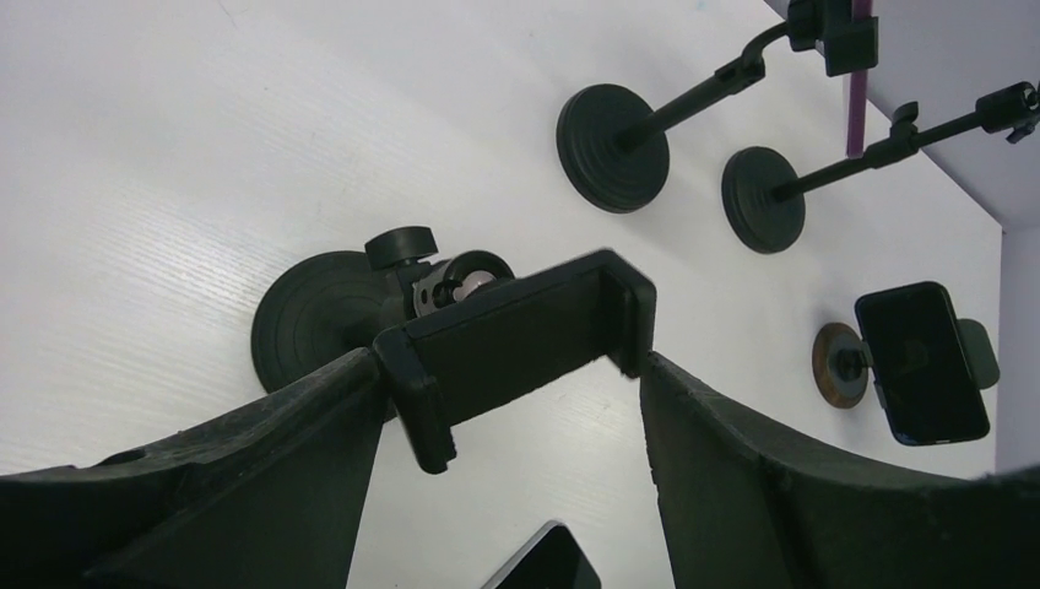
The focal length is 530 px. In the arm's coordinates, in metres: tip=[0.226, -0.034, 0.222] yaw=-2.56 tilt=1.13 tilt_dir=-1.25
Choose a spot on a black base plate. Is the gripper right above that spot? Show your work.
Black base plate: pixel (618, 178)
Going straight down, the gripper lands at: (510, 359)
Error right in the image ≈ 0.196 m
Error up in the image ≈ 0.168 m
Image right, in the arm's axes = (cos(yaw), sin(yaw)) = (cos(-2.56), sin(-2.56)) = (-0.836, -0.549)
Image up, in the arm's axes = (-sin(yaw), cos(yaw)) = (0.549, -0.836)
Move = error right × image right + error up × image up = 0.196 × (-0.836, -0.549) + 0.168 × (0.549, -0.836) = (-0.072, -0.248) m
New position = tip + move = (0.226, -0.034) + (-0.072, -0.248) = (0.154, -0.282) m
Distance to move = √((-0.072)² + (-0.248)²) = 0.258 m
Lined up (within 0.02 m)? 0.258 ≥ 0.02, so no
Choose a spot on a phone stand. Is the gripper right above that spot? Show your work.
Phone stand: pixel (612, 144)
Going straight down, the gripper lands at: (510, 359)
Error right in the image ≈ 0.189 m
Error up in the image ≈ 0.196 m
Image right, in the arm's axes = (cos(yaw), sin(yaw)) = (cos(-2.56), sin(-2.56)) = (-0.836, -0.549)
Image up, in the arm's axes = (-sin(yaw), cos(yaw)) = (0.549, -0.836)
Move = error right × image right + error up × image up = 0.189 × (-0.836, -0.549) + 0.196 × (0.549, -0.836) = (-0.050, -0.268) m
New position = tip + move = (0.226, -0.034) + (-0.050, -0.268) = (0.176, -0.302) m
Distance to move = √((-0.050)² + (-0.268)²) = 0.273 m
Lined up (within 0.02 m)? 0.273 ≥ 0.02, so no
